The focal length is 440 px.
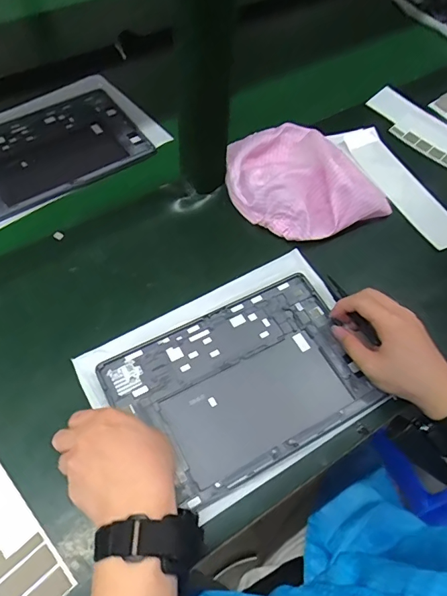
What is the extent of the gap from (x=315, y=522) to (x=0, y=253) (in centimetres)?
50.2

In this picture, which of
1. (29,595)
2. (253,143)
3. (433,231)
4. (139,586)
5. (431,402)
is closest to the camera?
(139,586)

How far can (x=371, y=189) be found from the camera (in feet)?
1.84

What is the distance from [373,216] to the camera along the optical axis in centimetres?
56.7

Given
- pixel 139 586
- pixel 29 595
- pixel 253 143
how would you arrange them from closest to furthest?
pixel 139 586
pixel 29 595
pixel 253 143

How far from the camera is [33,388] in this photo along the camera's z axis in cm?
44.3

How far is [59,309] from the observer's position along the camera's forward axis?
0.49 metres

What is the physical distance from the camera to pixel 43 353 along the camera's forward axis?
462 millimetres

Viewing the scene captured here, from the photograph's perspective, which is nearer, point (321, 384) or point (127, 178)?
point (321, 384)

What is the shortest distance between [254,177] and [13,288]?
1.061 feet

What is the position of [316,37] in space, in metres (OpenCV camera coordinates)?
(0.242, -0.678, 1.153)

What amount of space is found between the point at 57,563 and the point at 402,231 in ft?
1.71

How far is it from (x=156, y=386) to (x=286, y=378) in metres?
0.14

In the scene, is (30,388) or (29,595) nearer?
(29,595)

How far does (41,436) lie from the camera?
42.0 centimetres

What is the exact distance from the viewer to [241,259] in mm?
556

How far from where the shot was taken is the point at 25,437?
0.42 meters

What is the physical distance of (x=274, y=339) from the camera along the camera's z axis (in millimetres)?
483

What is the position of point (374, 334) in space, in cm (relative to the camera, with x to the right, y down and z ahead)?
(15.0, 3.6, 44.0)

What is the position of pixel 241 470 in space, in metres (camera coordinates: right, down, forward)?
(0.017, 0.160, 0.412)

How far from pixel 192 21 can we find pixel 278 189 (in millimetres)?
214

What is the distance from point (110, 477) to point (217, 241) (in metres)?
0.32

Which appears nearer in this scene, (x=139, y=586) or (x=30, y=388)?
(x=139, y=586)
